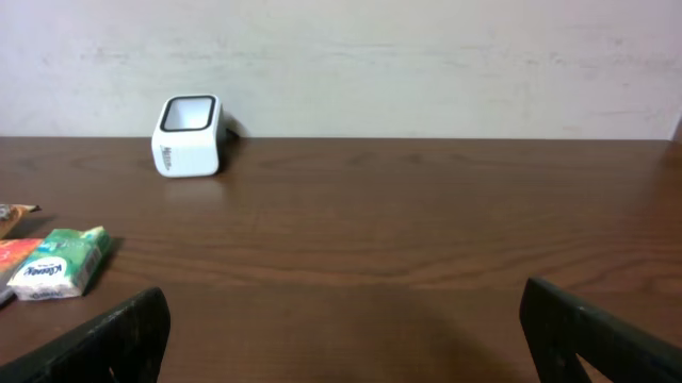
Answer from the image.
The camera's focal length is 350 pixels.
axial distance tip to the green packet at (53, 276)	166 mm
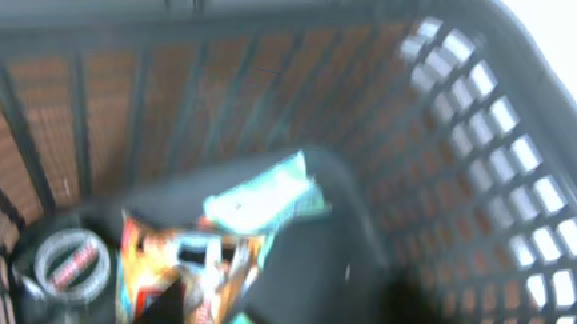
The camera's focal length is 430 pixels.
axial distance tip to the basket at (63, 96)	181 mm
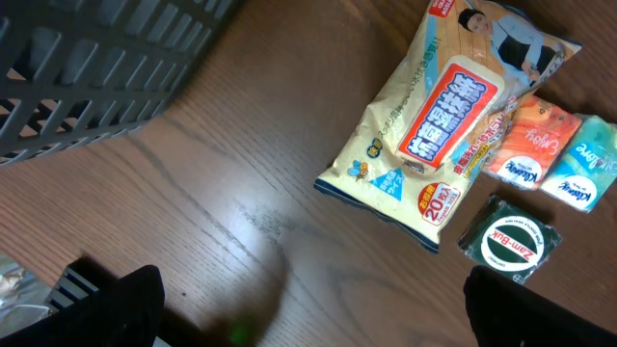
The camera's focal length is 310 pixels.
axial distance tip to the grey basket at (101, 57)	107 mm
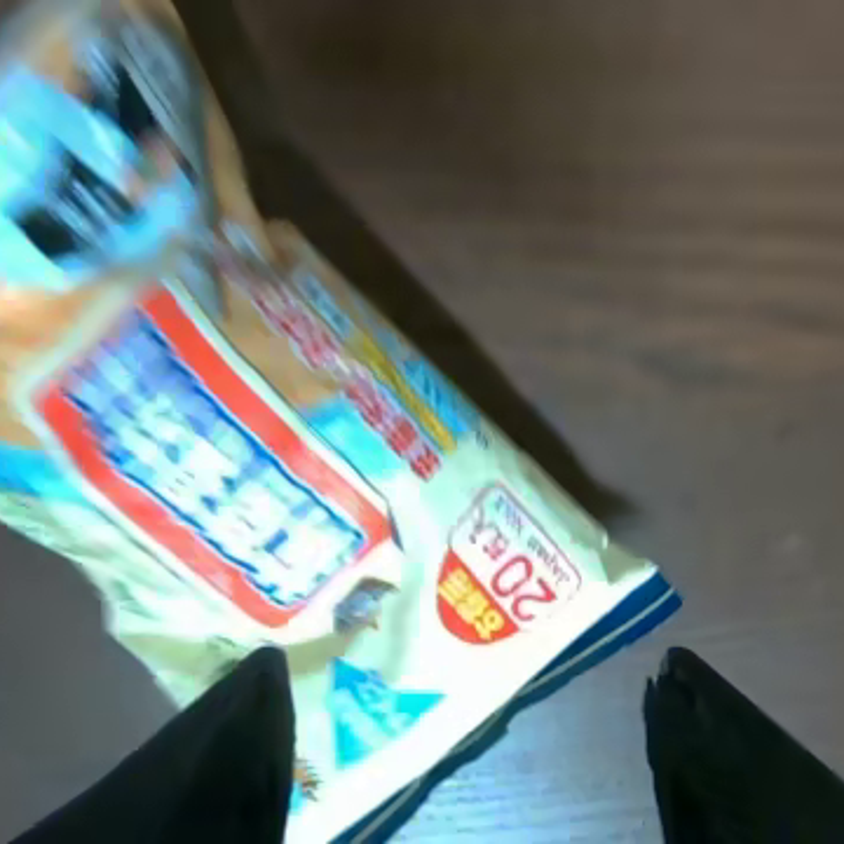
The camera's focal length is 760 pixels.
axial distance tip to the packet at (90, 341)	89 mm
